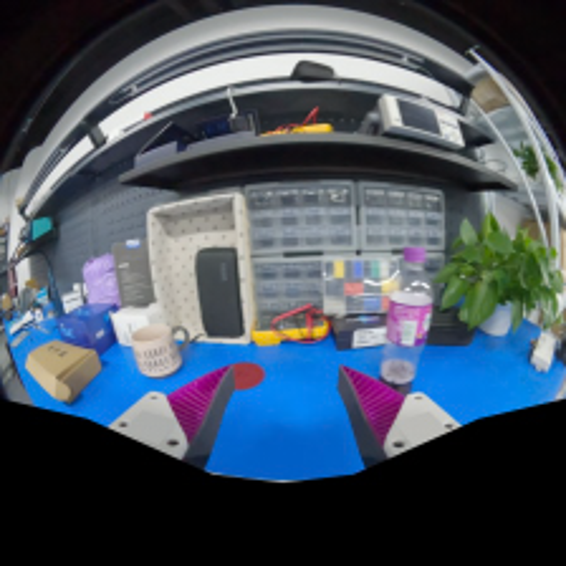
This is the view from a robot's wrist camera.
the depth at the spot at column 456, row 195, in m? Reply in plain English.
Somewhere near 0.593m.
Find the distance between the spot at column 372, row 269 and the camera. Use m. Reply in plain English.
About 0.499m from the camera.
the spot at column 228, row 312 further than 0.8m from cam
No.
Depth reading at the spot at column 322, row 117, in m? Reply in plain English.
About 0.567m.
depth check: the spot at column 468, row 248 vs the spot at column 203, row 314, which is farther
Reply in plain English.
The spot at column 203, row 314 is more distant.
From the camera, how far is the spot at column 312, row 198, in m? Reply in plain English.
The camera is 0.511m from the spot at column 312, row 198.
